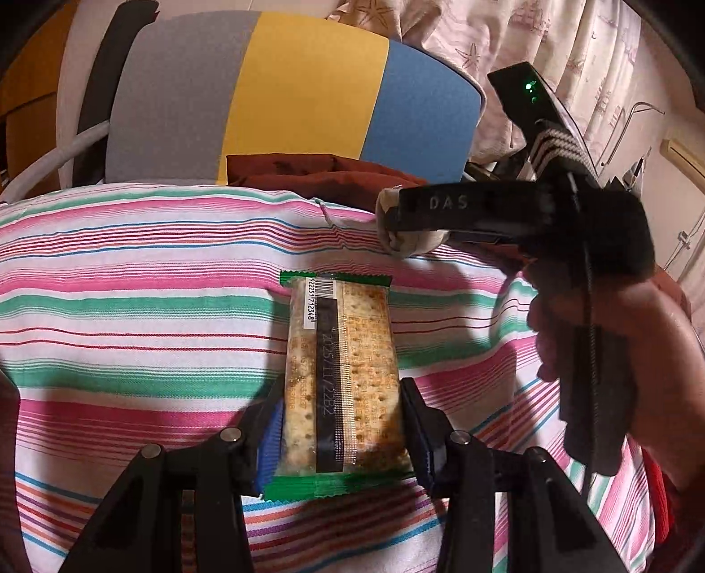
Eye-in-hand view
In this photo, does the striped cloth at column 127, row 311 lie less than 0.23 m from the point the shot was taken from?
yes

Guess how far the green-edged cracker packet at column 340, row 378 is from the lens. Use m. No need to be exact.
I'd say 0.10 m.

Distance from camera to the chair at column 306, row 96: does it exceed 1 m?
no

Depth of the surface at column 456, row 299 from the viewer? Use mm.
It's about 207 mm away.

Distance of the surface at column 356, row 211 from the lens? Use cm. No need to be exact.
Somewhere near 26 cm.

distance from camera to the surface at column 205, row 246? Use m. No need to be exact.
Approximately 0.16 m.

